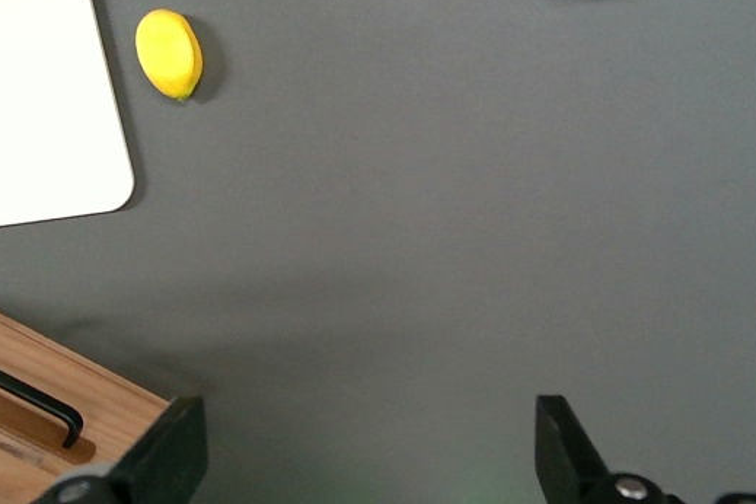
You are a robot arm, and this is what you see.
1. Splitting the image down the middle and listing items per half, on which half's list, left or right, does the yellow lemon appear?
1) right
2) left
2)
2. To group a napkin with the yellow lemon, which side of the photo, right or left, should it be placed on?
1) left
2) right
1)
